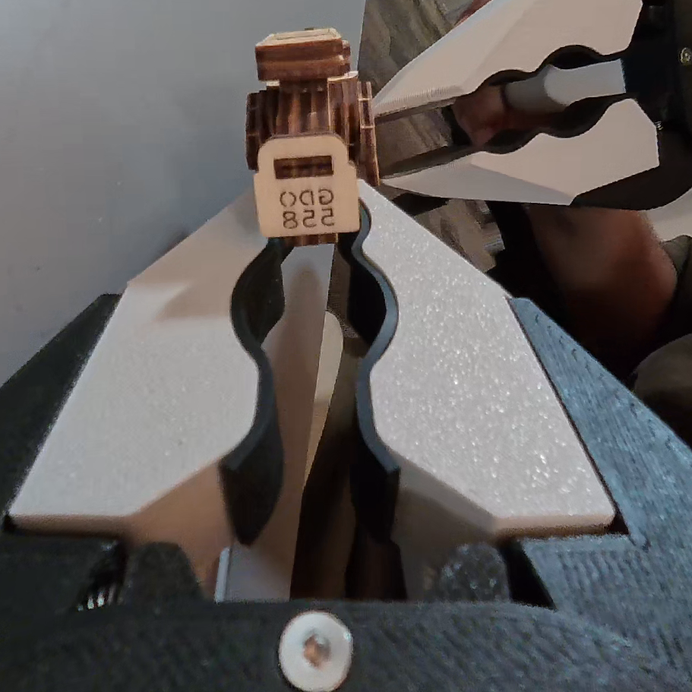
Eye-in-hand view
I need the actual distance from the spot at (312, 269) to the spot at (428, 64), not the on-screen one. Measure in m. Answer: 0.085 m
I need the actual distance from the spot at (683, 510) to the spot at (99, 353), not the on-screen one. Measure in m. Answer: 0.073 m
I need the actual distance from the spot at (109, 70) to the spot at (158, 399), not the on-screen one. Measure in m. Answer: 0.112 m
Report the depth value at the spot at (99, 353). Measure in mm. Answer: 84 mm
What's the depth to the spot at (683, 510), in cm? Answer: 7.1 cm
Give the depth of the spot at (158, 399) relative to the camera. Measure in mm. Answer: 79 mm
